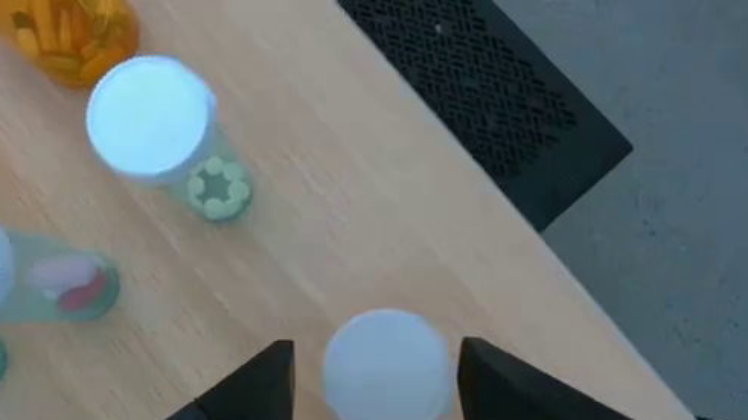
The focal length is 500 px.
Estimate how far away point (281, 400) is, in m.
0.087
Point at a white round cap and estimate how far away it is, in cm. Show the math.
Location: (389, 379)
Edges: (323, 375), (451, 375)
Apparent size = 451 - 323 = 128 px
True size ≈ 2.4 cm
Distance = focal length * true size / apparent size = 500 * 2.4 / 128 = 9.4 cm
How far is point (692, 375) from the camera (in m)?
0.865
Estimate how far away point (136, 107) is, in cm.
10.2
